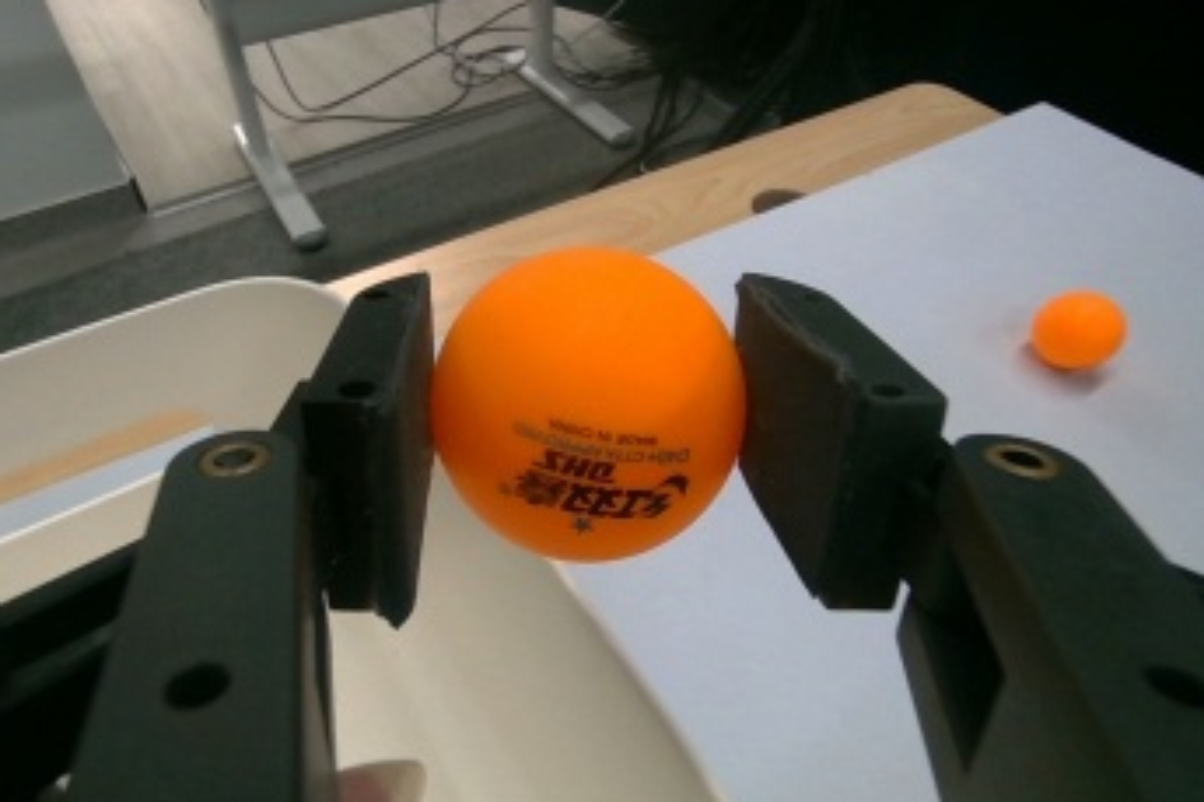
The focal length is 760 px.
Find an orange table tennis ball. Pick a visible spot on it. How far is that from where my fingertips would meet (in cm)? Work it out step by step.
Where the fingertips would meet: pixel (568, 370), depth ≈ 10.8 cm
Orange table tennis ball: pixel (1079, 330), depth ≈ 37.8 cm
Forward = object depth - fingertip depth = 37.8 - 10.8 = 27.0 cm
Right of the fingertips ≈ 26.8 cm
Down from the fingertips ≈ -3.2 cm
Distance = sqrt(forward^2 + right^2 + down^2) = sqrt(27.0^2 + 26.8^2 + (-3.2)^2) = 38.2 cm
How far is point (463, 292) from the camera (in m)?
0.48
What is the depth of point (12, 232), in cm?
161.0
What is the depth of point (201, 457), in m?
0.07
